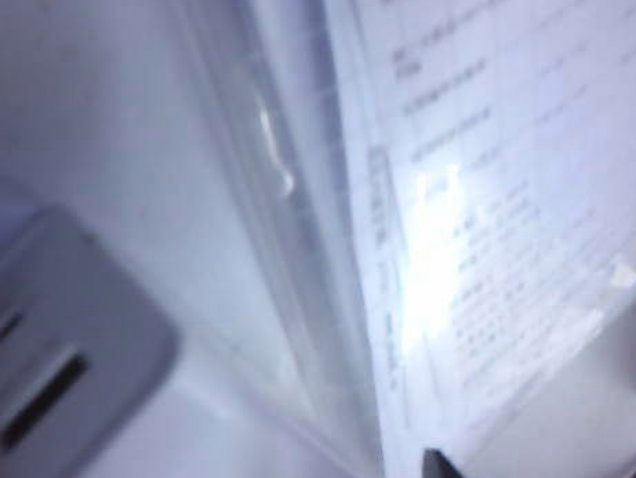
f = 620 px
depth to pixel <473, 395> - 6.9 inches
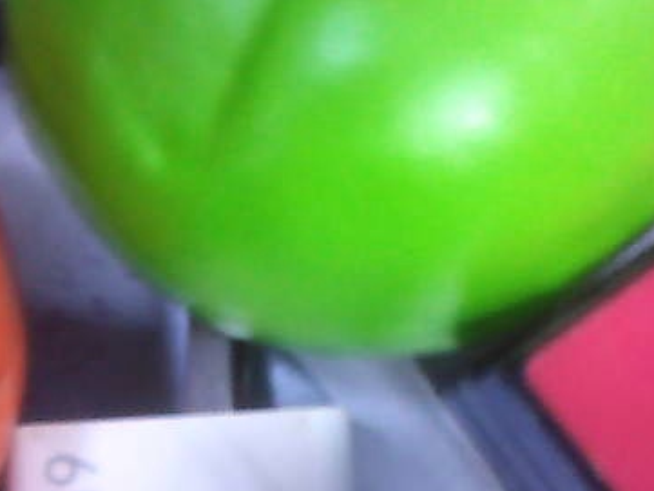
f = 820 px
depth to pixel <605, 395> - 2.7 inches
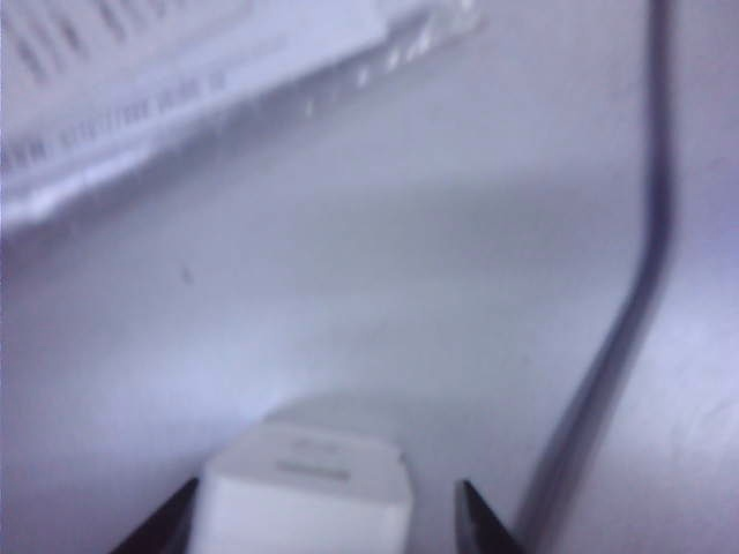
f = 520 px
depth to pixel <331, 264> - 4.8 inches
